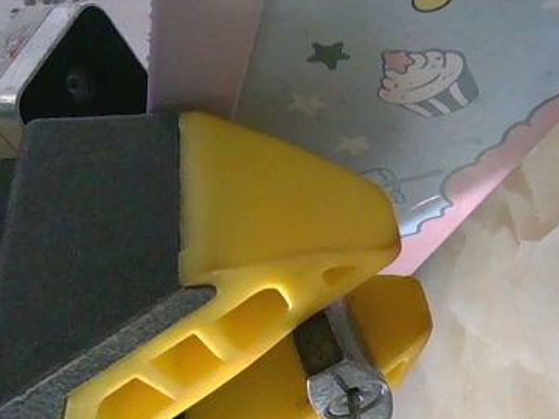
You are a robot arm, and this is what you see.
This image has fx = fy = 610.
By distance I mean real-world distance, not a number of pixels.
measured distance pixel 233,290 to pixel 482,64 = 6.0 centimetres
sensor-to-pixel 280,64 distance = 10.2 centimetres
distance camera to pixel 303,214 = 9.3 centimetres
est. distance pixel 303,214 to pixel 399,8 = 3.6 centimetres
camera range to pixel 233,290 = 8.5 centimetres
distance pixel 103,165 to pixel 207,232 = 2.2 centimetres
